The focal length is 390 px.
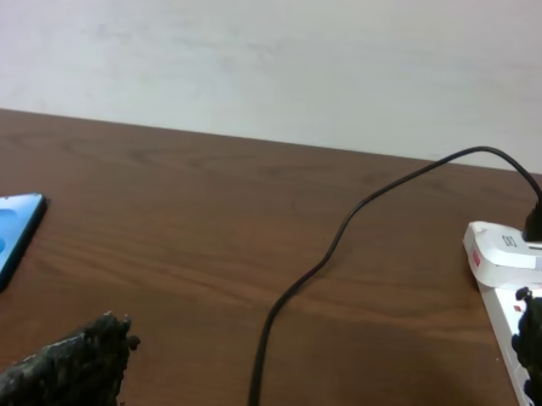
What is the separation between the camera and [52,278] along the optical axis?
0.360 m

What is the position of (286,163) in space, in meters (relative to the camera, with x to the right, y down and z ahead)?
(0.024, -0.057, 0.561)

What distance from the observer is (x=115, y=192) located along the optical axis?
0.486 meters

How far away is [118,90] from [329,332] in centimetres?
53.2

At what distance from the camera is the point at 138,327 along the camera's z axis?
31.0cm

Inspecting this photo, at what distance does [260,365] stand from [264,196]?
0.235 m

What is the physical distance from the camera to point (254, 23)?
1.805 feet

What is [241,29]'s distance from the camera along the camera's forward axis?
21.97 inches

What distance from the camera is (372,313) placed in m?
0.318

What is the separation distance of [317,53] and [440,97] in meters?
0.185

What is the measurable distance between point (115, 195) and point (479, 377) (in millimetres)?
415

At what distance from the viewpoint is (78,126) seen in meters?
0.660

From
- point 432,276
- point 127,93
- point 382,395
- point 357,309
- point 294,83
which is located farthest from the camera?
point 127,93

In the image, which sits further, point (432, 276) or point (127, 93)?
point (127, 93)

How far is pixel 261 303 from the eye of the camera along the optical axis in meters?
0.330

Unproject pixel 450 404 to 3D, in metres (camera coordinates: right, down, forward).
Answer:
(0.119, 0.134, 0.250)

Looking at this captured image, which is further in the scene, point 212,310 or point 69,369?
point 212,310

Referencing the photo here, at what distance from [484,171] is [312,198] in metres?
0.273

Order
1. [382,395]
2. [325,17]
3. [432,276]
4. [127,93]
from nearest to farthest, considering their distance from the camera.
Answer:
[382,395]
[432,276]
[325,17]
[127,93]

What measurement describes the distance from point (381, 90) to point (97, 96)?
45.2 cm

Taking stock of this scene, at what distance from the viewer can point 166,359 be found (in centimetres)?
28.6

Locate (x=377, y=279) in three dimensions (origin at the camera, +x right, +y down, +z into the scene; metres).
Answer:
(0.098, 0.070, 0.353)

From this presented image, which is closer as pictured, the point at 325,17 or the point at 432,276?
the point at 432,276
